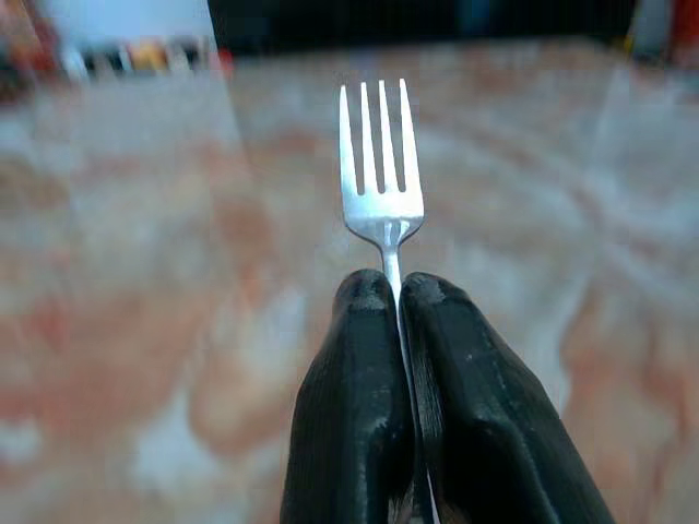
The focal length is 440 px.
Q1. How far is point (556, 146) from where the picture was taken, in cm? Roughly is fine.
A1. 37 cm.

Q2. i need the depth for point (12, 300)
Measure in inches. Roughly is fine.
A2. 10 in.

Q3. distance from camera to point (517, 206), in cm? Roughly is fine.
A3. 29 cm.

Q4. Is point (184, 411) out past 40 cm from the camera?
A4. No.

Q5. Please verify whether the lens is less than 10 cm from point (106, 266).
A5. No.

